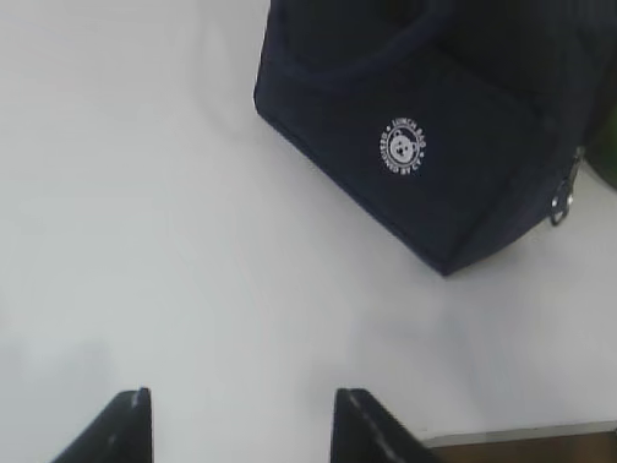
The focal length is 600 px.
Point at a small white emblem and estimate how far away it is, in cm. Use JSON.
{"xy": [404, 143], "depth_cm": 34.1}
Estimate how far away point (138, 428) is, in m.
0.101
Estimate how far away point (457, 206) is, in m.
0.334
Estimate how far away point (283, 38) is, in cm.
37.0
